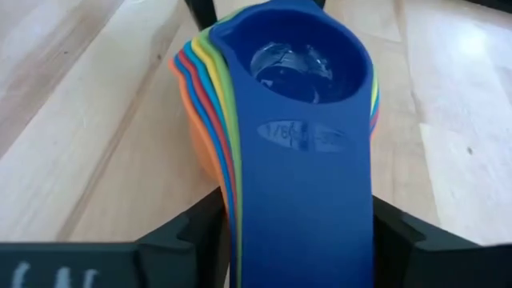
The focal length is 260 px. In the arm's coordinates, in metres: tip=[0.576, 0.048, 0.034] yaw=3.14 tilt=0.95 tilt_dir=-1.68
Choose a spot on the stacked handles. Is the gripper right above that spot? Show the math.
Stacked handles: pixel (248, 220)
Going straight down, the gripper lands at: (281, 190)
Error right in the image ≈ -0.018 m
Error up in the image ≈ -0.024 m
Image right, in the arm's axes = (cos(yaw), sin(yaw)) = (cos(3.14), sin(3.14)) = (-1.000, 0.002)
Image up, in the arm's axes = (-sin(yaw), cos(yaw)) = (-0.002, -1.000)
Move = error right × image right + error up × image up = -0.018 × (-1.000, 0.002) + (-0.024) × (-0.002, -1.000) = (0.018, 0.024) m
New position = tip + move = (0.576, 0.048) + (0.018, 0.024) = (0.594, 0.072) m
Distance to move = √(0.018² + 0.024²) = 0.030 m
Lined up (within 0.02 m)? 0.030 ≥ 0.02, so no
